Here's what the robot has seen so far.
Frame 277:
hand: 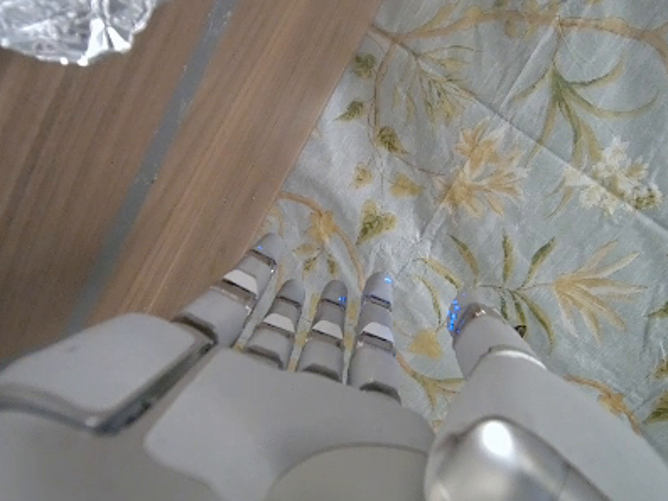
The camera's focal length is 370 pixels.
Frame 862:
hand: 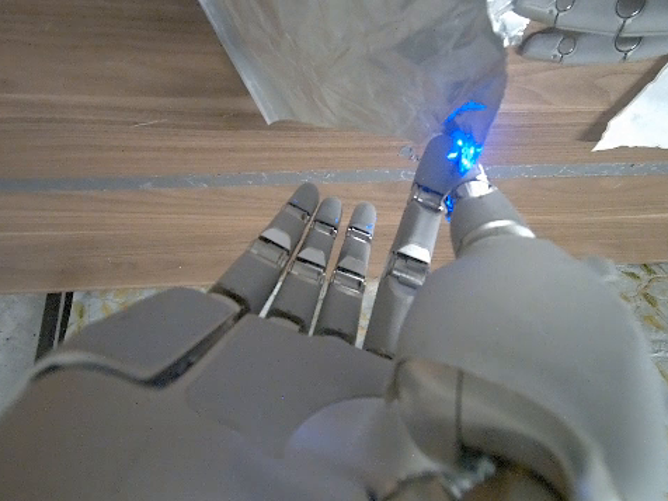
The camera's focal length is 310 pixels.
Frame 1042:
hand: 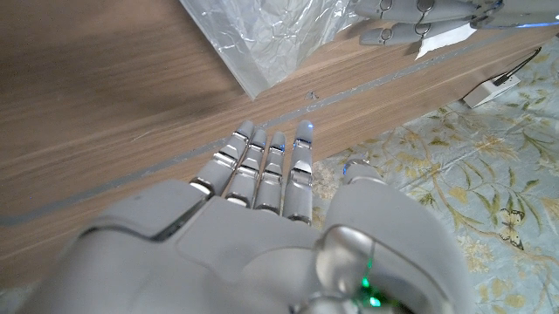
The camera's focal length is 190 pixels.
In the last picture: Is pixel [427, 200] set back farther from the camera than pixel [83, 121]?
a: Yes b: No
a
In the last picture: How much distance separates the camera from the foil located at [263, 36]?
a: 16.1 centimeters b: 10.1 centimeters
a
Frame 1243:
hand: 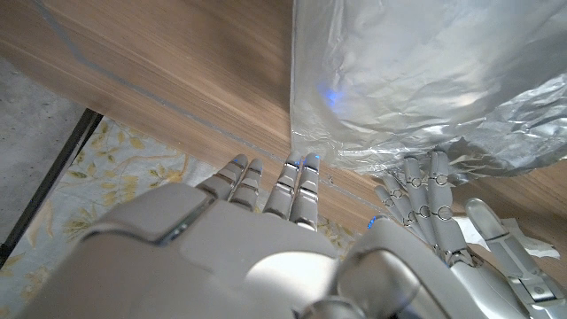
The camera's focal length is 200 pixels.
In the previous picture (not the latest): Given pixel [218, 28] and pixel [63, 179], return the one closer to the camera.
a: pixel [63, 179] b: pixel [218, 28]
b
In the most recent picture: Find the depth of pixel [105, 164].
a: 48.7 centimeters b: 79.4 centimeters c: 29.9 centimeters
a
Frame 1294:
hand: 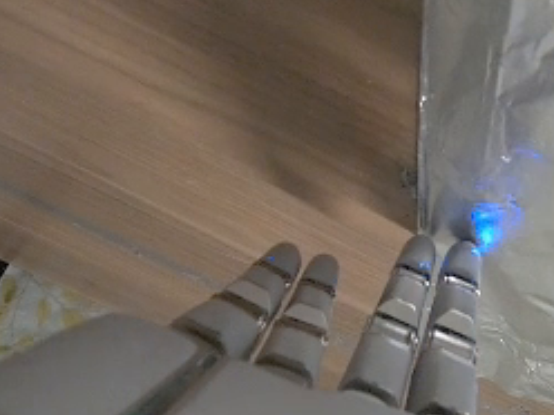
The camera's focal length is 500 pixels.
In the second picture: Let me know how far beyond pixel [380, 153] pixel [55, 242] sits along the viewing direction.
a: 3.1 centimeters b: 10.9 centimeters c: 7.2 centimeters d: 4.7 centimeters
b
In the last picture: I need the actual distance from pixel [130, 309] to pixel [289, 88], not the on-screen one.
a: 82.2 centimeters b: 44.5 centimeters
b
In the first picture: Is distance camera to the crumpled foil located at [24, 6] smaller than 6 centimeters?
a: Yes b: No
b
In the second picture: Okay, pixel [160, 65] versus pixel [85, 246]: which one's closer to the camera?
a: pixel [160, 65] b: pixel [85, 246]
a
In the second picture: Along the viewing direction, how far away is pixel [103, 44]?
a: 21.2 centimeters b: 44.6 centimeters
a
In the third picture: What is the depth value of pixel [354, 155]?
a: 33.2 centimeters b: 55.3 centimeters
b
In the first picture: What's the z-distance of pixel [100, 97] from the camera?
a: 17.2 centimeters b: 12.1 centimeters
a
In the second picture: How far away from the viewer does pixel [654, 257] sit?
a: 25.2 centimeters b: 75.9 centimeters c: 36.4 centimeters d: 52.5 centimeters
d
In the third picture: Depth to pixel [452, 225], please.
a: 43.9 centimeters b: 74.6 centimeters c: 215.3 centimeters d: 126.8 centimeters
a
